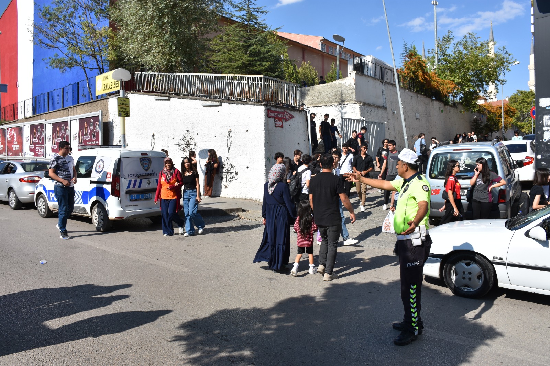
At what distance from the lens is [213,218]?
11.8 metres

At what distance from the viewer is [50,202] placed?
11102 mm

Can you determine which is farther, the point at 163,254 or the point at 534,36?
the point at 534,36

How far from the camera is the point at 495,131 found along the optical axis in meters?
34.2

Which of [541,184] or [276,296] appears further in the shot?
[541,184]

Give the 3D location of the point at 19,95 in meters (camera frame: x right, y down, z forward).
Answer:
(-21.68, -7.39, 35.84)

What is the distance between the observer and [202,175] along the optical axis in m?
15.0

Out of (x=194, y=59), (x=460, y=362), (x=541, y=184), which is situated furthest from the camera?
(x=194, y=59)

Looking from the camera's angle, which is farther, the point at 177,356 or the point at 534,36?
the point at 534,36

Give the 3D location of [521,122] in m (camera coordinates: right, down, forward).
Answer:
(36.03, -8.92, 61.81)

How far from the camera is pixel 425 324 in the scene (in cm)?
446

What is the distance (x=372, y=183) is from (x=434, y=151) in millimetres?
5098

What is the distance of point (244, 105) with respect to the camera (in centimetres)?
1388

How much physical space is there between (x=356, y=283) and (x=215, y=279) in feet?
6.54

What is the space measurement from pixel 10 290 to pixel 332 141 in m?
11.2

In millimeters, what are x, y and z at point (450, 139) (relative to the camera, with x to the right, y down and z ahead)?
(11848, -2959, 28531)

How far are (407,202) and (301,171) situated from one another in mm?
3907

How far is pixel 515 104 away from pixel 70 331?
234 ft

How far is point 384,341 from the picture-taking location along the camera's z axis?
405 centimetres

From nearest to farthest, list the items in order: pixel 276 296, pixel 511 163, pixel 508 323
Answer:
pixel 508 323, pixel 276 296, pixel 511 163

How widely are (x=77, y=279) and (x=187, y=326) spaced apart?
2.43 m

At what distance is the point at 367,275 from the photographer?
251 inches

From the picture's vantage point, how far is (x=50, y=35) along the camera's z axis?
76.8ft
